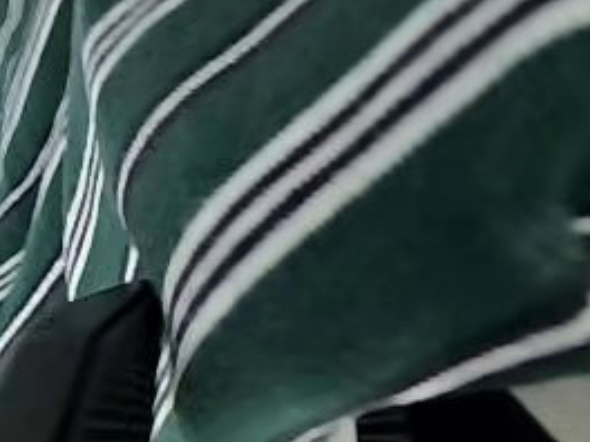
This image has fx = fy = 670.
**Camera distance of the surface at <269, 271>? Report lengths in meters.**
0.076 meters

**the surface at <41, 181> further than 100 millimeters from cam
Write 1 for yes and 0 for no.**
1

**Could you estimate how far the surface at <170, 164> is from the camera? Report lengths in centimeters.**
9.4 centimeters

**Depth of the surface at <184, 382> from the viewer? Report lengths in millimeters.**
86 millimeters

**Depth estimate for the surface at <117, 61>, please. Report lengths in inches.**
4.3 inches

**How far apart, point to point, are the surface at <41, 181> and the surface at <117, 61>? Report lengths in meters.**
0.096 meters

